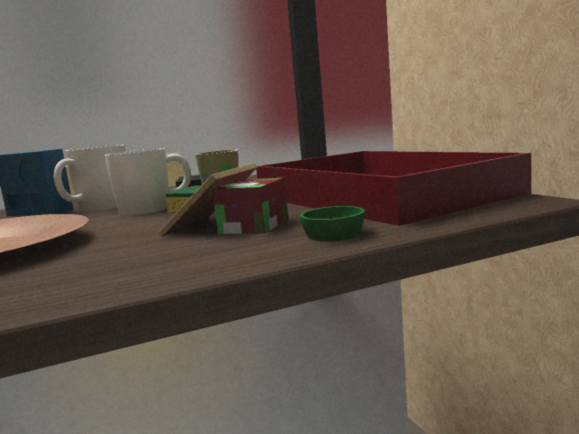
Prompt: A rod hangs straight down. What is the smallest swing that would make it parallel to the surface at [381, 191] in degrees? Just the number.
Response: 0

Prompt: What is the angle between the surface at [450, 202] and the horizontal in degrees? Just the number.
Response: 90

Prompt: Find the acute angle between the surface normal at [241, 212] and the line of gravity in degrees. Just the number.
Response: 90

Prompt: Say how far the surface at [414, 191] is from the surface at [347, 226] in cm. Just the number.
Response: 8.7

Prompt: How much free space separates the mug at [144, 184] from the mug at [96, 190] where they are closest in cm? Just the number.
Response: 3.0

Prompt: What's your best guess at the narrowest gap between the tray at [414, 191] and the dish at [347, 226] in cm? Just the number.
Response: 3.0

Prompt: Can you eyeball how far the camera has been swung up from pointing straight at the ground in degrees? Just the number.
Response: 79

